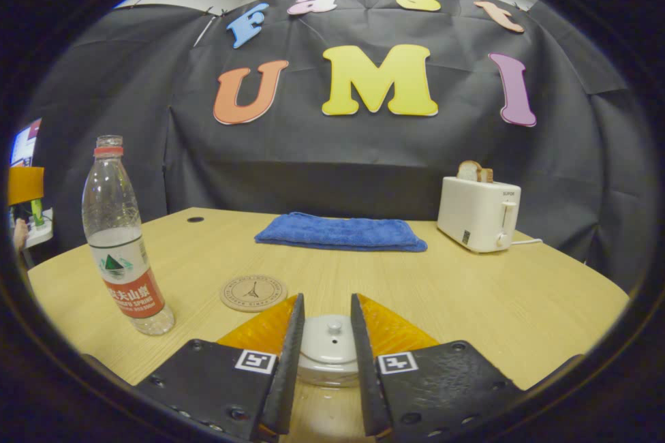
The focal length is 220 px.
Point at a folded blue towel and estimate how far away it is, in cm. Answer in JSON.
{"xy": [340, 232], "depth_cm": 50.4}
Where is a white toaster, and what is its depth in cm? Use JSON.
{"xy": [480, 212], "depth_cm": 39.3}
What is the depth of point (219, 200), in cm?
89.7
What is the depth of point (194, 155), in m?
0.874
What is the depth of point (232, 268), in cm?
34.2
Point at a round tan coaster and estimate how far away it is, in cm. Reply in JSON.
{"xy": [253, 292], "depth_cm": 27.2}
